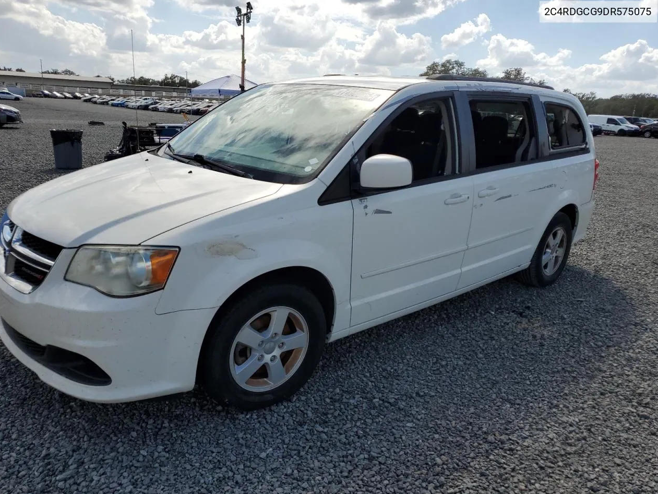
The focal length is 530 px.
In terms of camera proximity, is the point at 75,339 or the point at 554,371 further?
the point at 554,371

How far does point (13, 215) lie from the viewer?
2.92 m

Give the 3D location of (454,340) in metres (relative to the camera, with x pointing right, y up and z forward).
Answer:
(0.93, -0.70, 3.94)

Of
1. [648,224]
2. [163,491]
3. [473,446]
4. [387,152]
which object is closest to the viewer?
[163,491]

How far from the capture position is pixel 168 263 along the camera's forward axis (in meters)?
2.39

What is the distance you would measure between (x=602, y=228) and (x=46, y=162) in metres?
10.9

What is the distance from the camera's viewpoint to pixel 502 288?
5059 mm

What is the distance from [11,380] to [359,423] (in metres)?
2.02

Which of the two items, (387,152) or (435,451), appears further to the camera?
(387,152)

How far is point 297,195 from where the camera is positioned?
2814mm

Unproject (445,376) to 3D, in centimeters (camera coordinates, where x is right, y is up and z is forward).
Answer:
(75, -84, 344)

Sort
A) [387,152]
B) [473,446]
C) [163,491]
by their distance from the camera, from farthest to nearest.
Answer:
[387,152]
[473,446]
[163,491]

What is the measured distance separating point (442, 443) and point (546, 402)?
845 mm

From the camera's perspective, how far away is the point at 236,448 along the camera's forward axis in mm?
2637

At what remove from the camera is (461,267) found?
3889mm

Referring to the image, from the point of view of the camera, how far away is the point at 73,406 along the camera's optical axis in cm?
287

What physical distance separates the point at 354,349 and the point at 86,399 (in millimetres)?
1827

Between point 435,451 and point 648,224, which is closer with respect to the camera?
point 435,451

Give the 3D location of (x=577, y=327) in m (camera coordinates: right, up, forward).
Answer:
(2.01, -0.65, 4.29)

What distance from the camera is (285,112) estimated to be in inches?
141

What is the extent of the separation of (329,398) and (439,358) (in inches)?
37.4

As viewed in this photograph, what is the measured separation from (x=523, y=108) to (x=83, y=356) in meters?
3.74

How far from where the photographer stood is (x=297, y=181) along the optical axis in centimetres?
292
